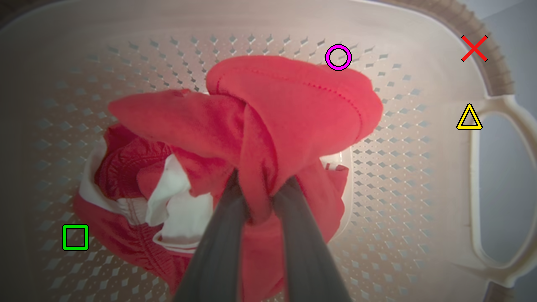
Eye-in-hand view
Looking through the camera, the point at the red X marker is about 113 millimeters away.
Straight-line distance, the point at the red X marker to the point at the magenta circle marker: 79 millimeters.
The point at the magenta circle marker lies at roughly 154 millimeters from the camera.
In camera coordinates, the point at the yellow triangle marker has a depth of 133 millimeters.
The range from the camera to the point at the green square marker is 143 millimeters.
